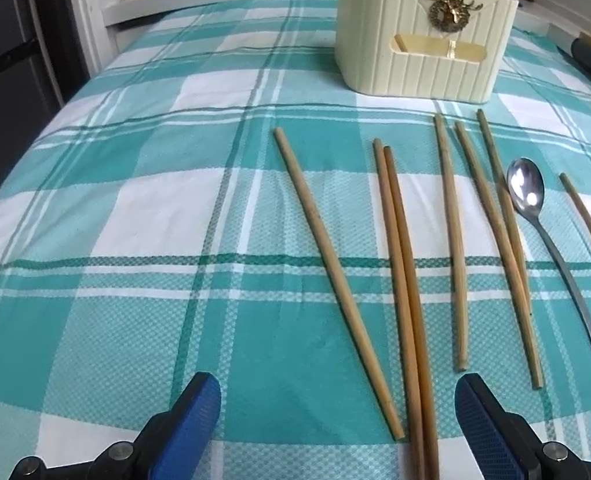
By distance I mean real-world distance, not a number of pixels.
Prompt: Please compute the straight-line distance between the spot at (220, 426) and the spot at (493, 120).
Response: 13.5 inches

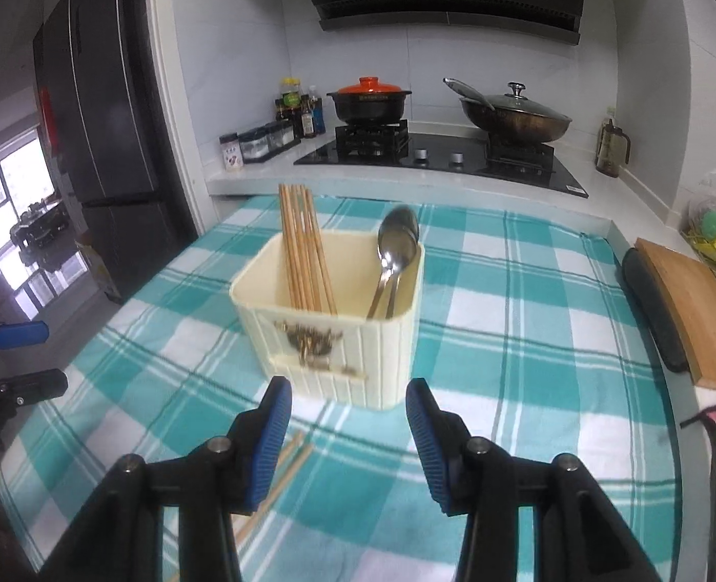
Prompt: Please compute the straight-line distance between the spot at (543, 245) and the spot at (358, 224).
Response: 14.1 inches

